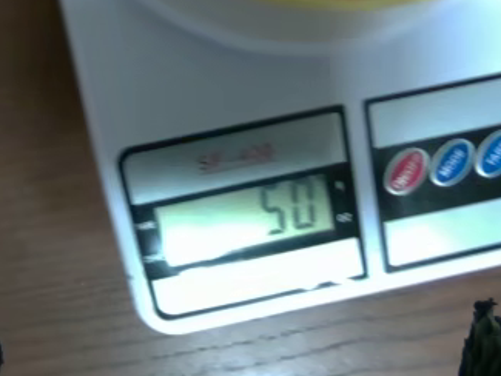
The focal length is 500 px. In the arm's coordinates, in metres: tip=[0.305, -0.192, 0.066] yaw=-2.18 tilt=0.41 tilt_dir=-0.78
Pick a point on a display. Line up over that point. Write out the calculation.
Display: at (233, 221)
Spot straight below the gripper: (217, 267)
Offset right in the image ≈ 0.006 m
Offset up in the image ≈ 0.015 m
Image right, in the arm's axes = (cos(yaw), sin(yaw)) = (cos(-2.18), sin(-2.18)) = (-0.572, -0.820)
Image up, in the arm's axes = (-sin(yaw), cos(yaw)) = (0.820, -0.572)
Move = offset right · image right + offset up · image up = 0.006 · (-0.572, -0.820) + 0.015 · (0.820, -0.572) = (0.009, -0.013) m
Target = tip + move = (0.305, -0.192) + (0.009, -0.013) = (0.314, -0.205) m
Length of the move = √(0.009² + (-0.013)²) = 0.016 m
Lined up before the move (within 0.02 m)? 0.016 < 0.02, so yes
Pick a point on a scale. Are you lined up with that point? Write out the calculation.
Scale: at (332, 176)
Spot straight below the gripper: (217, 267)
Offset right in the image ≈ 0.035 m
Offset up in the image ≈ 0.029 m
Image right, in the arm's axes = (cos(yaw), sin(yaw)) = (cos(-2.18), sin(-2.18)) = (-0.572, -0.820)
Image up, in the arm's axes = (-sin(yaw), cos(yaw)) = (0.820, -0.572)
Move = offset right · image right + offset up · image up = 0.035 · (-0.572, -0.820) + 0.029 · (0.820, -0.572) = (0.004, -0.045) m
Target = tip + move = (0.305, -0.192) + (0.004, -0.045) = (0.309, -0.237) m
Length of the move = √(0.004² + (-0.045)²) = 0.045 m
Lined up (within 0.02 m)? 0.045 ≥ 0.02, so no
